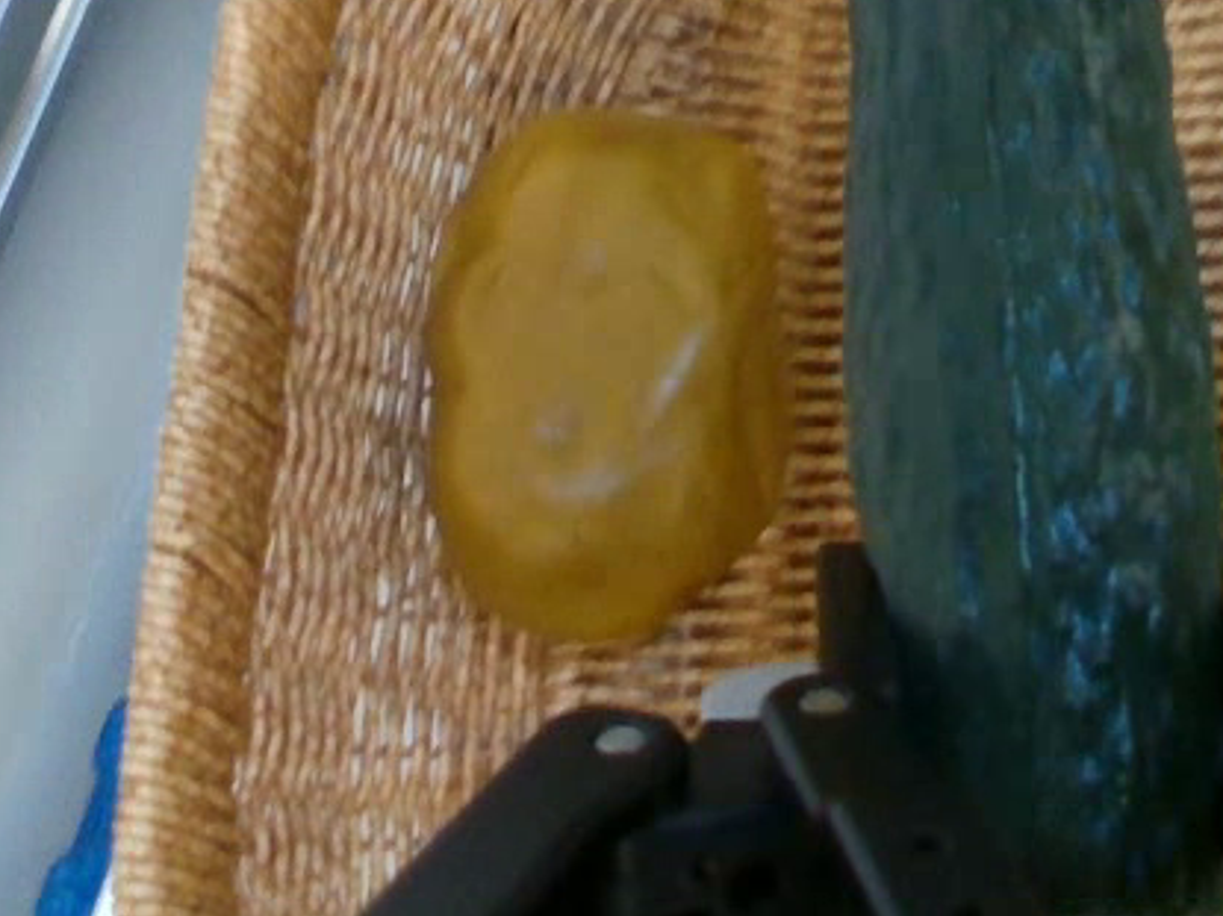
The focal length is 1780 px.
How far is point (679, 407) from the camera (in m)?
0.27
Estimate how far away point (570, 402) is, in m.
0.27
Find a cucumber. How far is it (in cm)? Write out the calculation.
Pixel: (1027, 310)
Opposite edges: (846, 280), (1195, 258)
Apparent span = √((1195 − 846)² + (280 − 258)²) = 350 px
Actual span ≈ 3.2 cm
Distance = focal length × actual span / apparent span = 1780 × 3.2 / 350 = 16.3 cm
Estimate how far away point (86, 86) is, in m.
0.48
